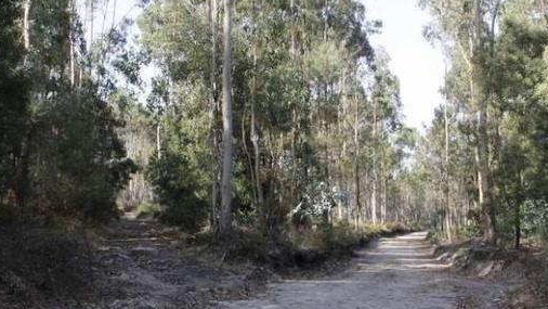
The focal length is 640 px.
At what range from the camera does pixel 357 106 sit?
43469 millimetres

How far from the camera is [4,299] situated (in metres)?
9.14

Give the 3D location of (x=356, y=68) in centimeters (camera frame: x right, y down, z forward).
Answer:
(539, -556, 4159)

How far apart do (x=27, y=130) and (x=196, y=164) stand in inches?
426

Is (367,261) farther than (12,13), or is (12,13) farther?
(367,261)

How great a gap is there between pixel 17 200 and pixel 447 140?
3210 centimetres

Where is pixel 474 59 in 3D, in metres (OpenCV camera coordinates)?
(7.08, -3.36, 22.53)

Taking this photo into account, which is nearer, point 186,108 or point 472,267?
point 472,267

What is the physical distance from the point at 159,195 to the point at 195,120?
5083 mm

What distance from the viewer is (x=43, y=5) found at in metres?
22.7

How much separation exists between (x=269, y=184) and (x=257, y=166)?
5.21 ft

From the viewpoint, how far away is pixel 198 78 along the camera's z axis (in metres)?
25.6

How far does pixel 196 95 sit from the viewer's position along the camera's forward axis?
2584cm

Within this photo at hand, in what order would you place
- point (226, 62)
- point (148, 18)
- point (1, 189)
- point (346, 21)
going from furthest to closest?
point (346, 21) → point (148, 18) → point (226, 62) → point (1, 189)

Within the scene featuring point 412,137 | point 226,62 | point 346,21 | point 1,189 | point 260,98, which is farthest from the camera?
point 412,137

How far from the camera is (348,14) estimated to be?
121 feet

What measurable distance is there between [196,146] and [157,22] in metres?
6.72

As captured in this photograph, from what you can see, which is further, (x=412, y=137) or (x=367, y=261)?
(x=412, y=137)

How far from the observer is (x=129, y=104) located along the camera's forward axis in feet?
119

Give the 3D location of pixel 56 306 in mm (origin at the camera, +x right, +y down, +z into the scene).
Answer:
(-3360, 2346, 9899)

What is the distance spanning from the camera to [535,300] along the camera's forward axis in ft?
24.6

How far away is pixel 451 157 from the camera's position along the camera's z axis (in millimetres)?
44187

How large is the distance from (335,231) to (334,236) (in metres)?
1.83
